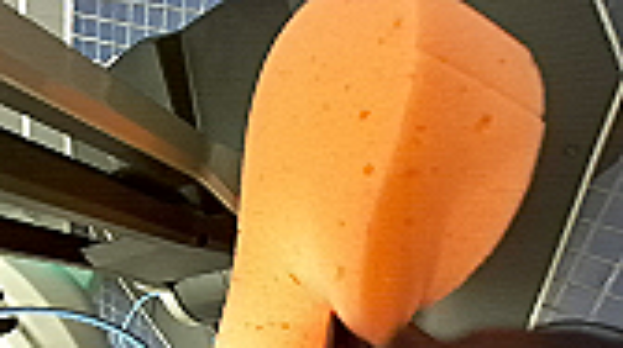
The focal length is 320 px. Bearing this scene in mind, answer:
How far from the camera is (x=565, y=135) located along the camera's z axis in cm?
25.1

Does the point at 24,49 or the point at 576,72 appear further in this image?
the point at 576,72

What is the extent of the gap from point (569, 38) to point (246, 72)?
32.2 cm

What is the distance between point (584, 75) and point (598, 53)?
1.7 cm

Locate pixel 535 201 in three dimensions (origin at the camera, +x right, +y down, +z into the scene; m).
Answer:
(0.192, 0.020, 0.265)

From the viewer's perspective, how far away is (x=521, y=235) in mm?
274

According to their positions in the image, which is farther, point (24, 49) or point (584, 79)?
point (584, 79)

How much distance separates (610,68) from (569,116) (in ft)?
0.131

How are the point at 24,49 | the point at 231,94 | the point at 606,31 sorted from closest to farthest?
the point at 24,49, the point at 606,31, the point at 231,94

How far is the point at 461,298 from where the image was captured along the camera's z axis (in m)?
0.299

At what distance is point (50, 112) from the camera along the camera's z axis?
15.7cm

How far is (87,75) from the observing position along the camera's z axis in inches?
6.17

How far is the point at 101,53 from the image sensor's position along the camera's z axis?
830 mm

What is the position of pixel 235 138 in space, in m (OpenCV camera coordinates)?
(-0.086, -0.049, 0.416)

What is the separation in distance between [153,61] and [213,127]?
0.393 feet

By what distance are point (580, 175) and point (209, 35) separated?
0.440 metres

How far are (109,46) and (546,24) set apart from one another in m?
0.910

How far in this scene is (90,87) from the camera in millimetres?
156

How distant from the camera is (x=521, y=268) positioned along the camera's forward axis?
0.278 m

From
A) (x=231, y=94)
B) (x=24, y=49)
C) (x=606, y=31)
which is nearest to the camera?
(x=24, y=49)

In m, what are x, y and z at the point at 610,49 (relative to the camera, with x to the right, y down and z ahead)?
(0.223, -0.093, 0.233)

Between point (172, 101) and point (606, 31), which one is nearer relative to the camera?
point (606, 31)

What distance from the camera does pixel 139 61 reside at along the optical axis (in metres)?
0.442
